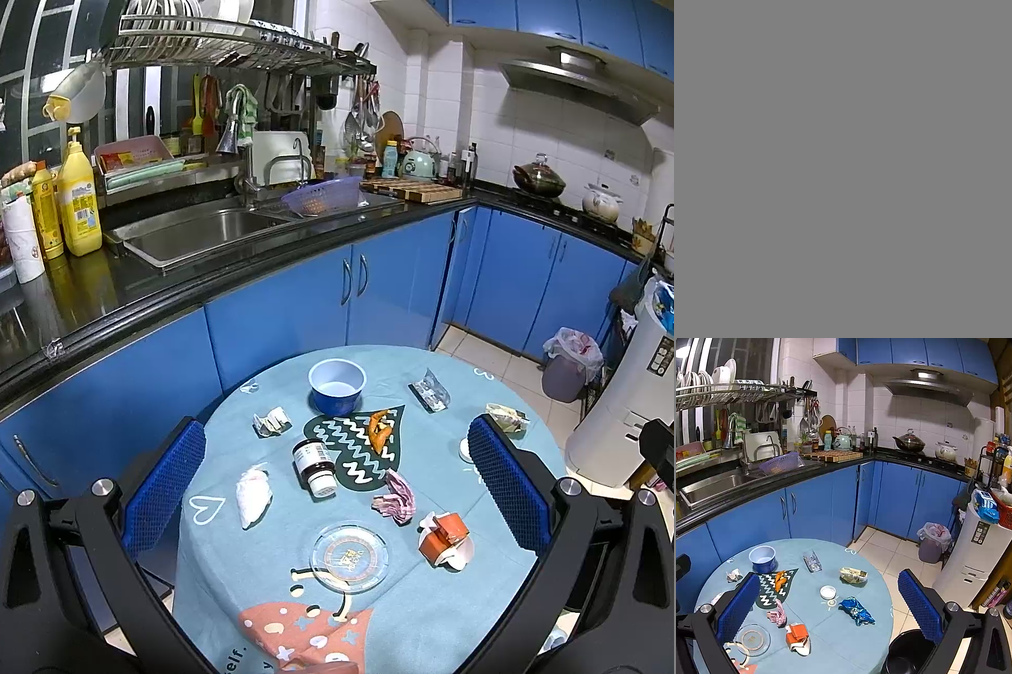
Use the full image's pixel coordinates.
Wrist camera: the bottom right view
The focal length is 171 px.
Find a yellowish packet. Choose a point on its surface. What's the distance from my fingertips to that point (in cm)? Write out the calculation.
Where the fingertips would meet: pixel (830, 570), depth ≈ 12.9 cm
Yellowish packet: pixel (853, 574), depth ≈ 43.5 cm
Ahead = object depth − fingertip depth = 43.5 − 12.9 = 30.6 cm
Right of the fingertips ≈ 6.4 cm
Down from the fingertips ≈ 10.1 cm
Total distance = √(ahead² + right² + down²) = √(30.6² + 6.4² + 10.1²) = 32.9 cm
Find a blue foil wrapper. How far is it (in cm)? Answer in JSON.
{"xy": [856, 611], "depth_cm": 35.2}
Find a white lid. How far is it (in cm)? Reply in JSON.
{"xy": [828, 592], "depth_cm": 42.0}
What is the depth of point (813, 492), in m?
0.899
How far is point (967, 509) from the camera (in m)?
0.735
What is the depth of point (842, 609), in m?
0.381
